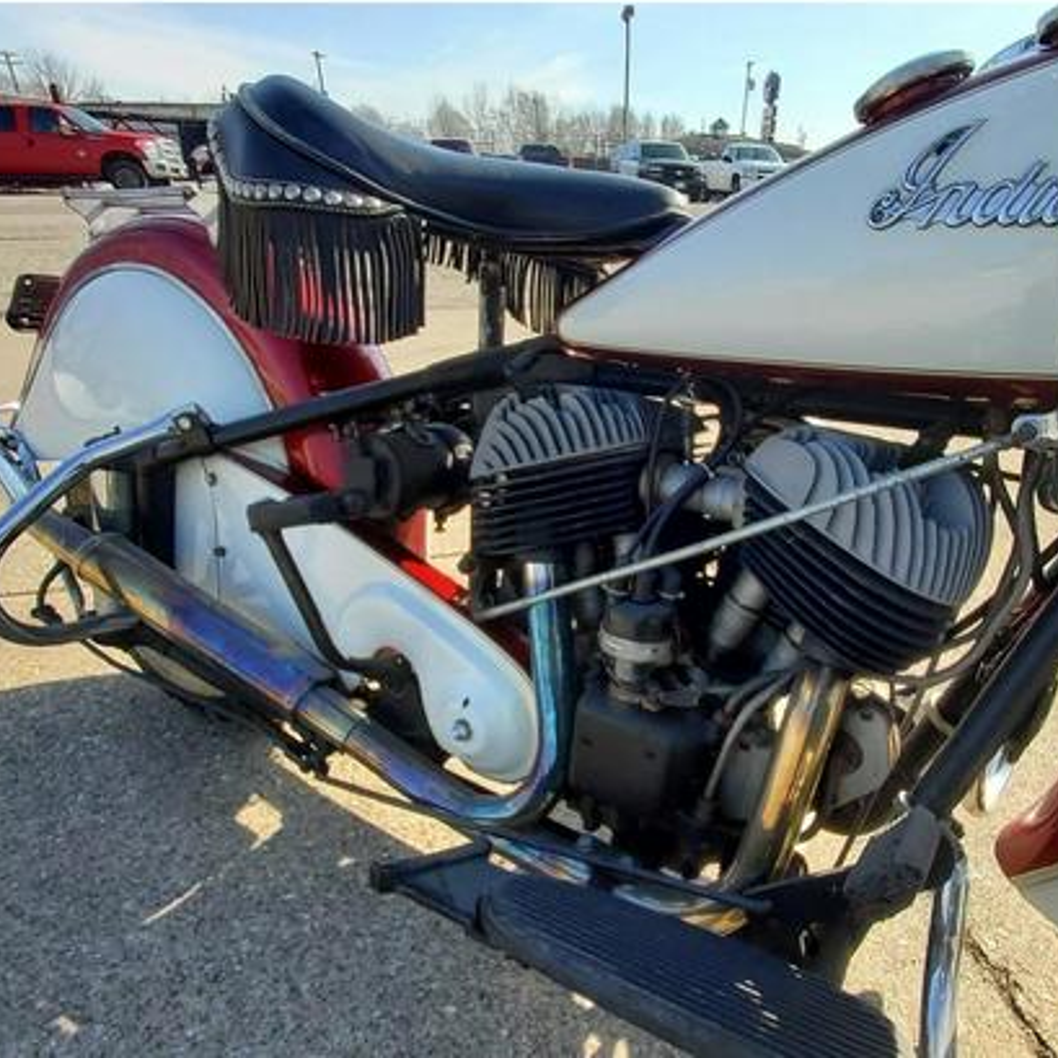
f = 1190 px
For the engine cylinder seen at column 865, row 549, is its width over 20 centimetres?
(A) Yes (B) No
B
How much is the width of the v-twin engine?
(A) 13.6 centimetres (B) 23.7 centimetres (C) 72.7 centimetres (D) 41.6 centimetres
D
